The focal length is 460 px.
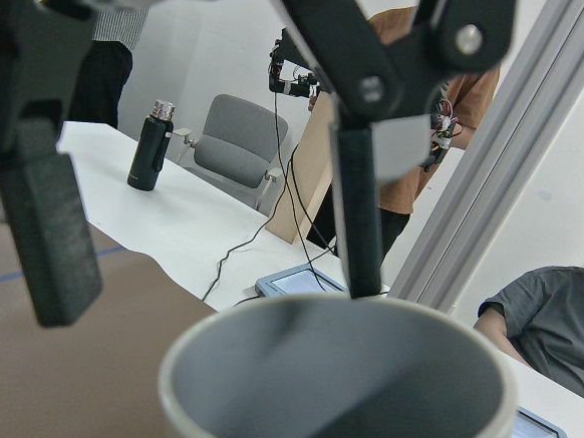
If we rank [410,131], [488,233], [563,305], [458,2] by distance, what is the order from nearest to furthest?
1. [458,2]
2. [410,131]
3. [488,233]
4. [563,305]

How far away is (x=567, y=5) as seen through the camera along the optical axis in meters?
0.393

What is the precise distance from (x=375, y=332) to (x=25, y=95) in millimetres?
116

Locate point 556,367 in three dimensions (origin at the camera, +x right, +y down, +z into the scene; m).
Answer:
(0.720, 0.405, 1.270)

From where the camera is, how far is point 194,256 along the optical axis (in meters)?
0.974

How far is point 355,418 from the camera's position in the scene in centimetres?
15.4

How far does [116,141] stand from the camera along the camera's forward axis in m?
1.463

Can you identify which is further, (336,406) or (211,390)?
(336,406)

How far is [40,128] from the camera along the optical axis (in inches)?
3.90

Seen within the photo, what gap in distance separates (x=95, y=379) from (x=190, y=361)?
14.81 inches

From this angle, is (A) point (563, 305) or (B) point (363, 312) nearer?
(B) point (363, 312)

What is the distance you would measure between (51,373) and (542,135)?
1.640ft

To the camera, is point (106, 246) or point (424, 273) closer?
point (424, 273)

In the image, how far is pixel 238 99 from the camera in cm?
250.2

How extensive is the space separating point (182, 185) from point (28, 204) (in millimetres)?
1251

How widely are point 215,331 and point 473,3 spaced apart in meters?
0.107

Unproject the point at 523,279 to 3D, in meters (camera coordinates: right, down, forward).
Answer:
(0.704, 0.184, 1.422)

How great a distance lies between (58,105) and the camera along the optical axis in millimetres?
109

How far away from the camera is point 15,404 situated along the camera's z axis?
0.389m

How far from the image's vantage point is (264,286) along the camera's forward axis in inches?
35.78

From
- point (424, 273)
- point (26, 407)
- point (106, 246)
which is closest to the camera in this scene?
point (26, 407)

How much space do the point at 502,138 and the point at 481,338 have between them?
34.3cm

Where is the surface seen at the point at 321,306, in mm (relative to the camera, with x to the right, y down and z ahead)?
(10, 29, 154)
